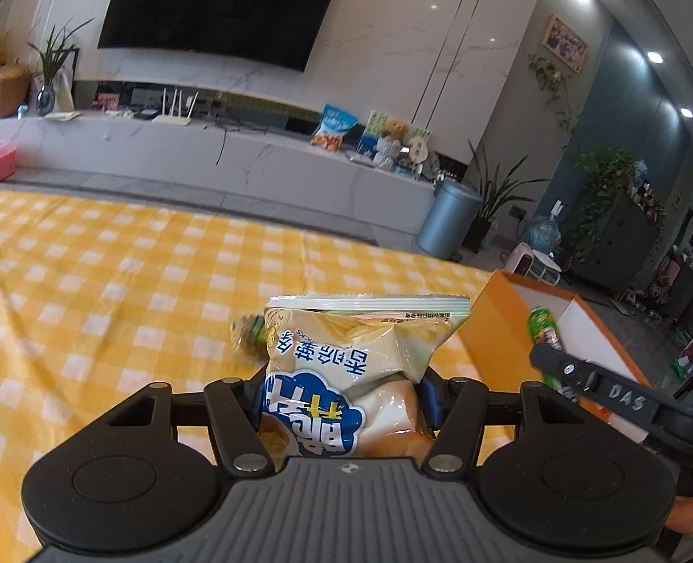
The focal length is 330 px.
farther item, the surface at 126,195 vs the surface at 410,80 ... surface at 410,80
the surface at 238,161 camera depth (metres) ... 1.50
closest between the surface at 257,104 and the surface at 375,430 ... surface at 375,430
